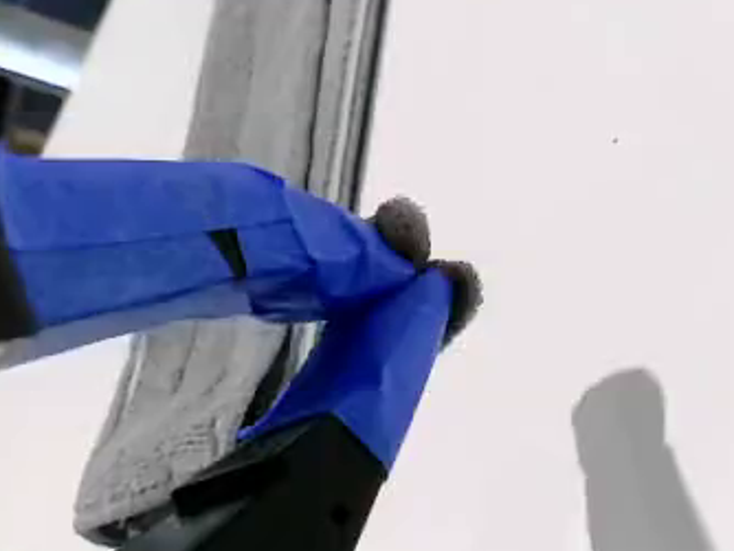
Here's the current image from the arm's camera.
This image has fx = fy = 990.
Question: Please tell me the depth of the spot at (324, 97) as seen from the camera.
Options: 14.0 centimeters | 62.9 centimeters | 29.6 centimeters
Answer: 29.6 centimeters

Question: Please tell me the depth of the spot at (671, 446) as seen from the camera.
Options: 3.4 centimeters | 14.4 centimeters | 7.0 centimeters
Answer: 14.4 centimeters

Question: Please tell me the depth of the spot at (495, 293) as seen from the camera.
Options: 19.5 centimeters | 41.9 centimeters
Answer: 19.5 centimeters

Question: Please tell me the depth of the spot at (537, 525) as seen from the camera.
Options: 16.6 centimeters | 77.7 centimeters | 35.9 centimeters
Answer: 16.6 centimeters

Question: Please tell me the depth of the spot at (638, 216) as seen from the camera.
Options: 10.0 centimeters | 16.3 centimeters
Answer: 16.3 centimeters

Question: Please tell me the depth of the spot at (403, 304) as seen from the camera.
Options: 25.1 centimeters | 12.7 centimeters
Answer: 12.7 centimeters

